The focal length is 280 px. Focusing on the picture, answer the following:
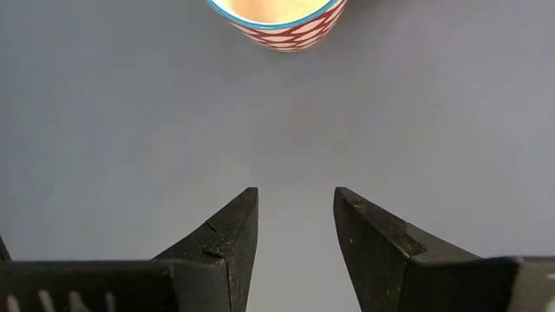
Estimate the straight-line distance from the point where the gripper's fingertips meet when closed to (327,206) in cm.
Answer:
14.1

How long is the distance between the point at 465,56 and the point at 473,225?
13.4 cm

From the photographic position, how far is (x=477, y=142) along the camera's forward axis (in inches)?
8.59

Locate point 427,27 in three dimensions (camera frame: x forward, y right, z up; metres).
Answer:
(0.211, 0.113, 0.098)

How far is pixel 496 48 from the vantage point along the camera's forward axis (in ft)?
0.677

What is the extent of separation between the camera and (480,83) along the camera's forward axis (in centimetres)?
21.1

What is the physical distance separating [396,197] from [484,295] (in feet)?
0.666

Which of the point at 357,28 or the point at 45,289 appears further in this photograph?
the point at 357,28

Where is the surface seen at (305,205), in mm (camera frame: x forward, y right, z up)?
(247, 25, -43)

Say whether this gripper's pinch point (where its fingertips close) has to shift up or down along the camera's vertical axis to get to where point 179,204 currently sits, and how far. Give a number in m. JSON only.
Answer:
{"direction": "down", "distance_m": 0.027}

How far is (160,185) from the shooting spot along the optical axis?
0.264 meters

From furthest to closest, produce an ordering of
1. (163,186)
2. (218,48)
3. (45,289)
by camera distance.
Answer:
1. (163,186)
2. (218,48)
3. (45,289)

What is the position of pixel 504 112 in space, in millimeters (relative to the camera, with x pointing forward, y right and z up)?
(212, 173, 34)

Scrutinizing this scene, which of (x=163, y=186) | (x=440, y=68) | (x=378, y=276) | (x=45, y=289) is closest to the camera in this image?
(x=45, y=289)

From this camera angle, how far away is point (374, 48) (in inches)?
8.60

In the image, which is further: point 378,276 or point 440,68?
point 440,68

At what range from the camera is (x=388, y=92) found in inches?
8.75

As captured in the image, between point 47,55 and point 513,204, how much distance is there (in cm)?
42.5

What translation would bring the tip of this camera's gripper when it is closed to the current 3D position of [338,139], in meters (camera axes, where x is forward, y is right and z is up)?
(0.125, 0.040, 0.033)

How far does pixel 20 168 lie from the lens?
285 millimetres

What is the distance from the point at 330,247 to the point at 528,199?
6.29 inches

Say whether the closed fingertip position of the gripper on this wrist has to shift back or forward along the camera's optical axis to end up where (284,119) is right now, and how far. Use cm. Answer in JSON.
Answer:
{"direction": "forward", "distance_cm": 12.8}

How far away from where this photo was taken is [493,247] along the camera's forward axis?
0.228 m

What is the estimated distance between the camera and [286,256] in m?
0.257

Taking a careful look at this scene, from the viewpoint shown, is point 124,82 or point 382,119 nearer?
point 382,119

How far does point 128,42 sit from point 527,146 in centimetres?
33.7

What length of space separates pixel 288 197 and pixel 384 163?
0.281 ft
